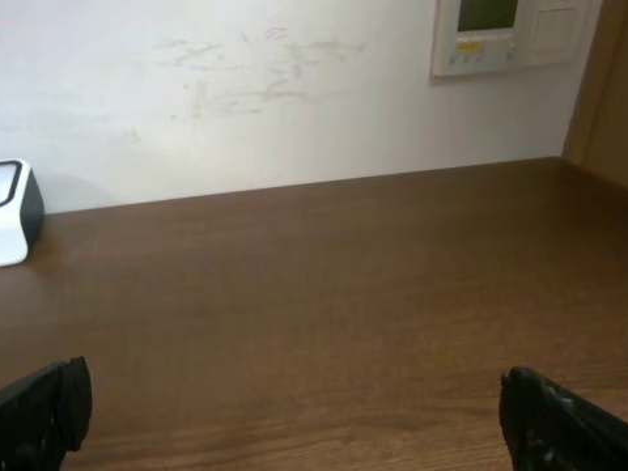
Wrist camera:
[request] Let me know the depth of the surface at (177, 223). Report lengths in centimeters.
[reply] 54.1 cm
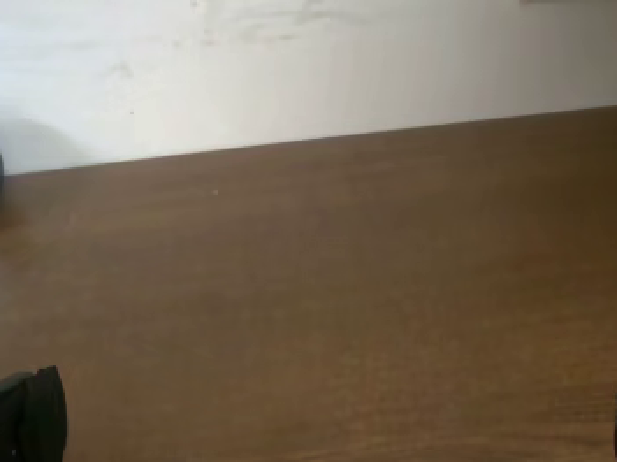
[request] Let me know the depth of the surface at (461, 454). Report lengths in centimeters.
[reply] 28.3 cm
